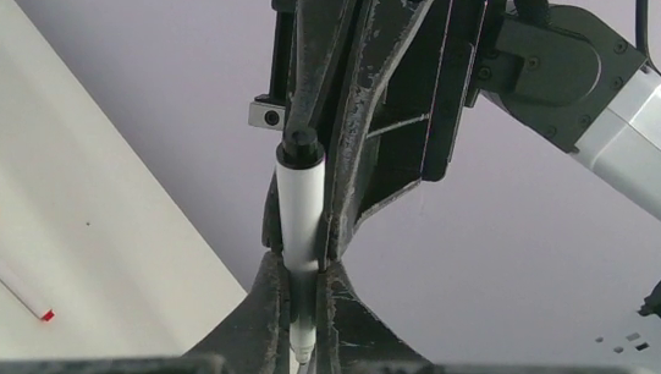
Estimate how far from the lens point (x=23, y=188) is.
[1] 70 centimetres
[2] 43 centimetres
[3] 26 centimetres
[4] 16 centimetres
[2]
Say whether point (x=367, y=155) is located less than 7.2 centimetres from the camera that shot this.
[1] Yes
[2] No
[2]
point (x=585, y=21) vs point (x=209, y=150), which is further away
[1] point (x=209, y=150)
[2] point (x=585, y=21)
[1]
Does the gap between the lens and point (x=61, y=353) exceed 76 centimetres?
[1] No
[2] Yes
[1]
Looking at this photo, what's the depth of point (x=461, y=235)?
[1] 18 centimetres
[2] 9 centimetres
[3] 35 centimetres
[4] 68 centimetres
[4]
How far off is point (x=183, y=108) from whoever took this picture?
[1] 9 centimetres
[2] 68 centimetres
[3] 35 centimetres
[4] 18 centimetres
[2]
